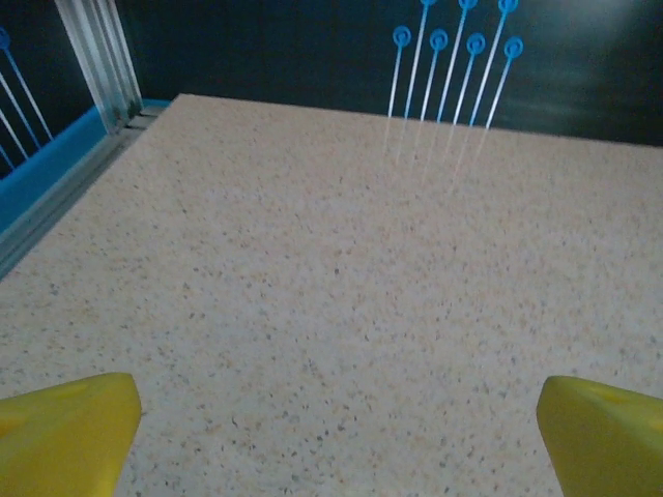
What is the depth value of the surface at 314,232, in inches? Digits only.
12.5
How far from the camera would you say the metal post at 98,57 is, in inches? Digits only.
17.0
Which is further into the scene, the surface at 197,216 or the surface at 312,70?
surface at 312,70
Which has the lower depth value, the surface at 334,90 or the surface at 599,256?
surface at 599,256
I'd like the distance from the camera to the surface at 61,469. Give it in inches. Digits only.
2.7
What's the camera depth reading for the surface at 301,443, in inches? Digits only.
8.1
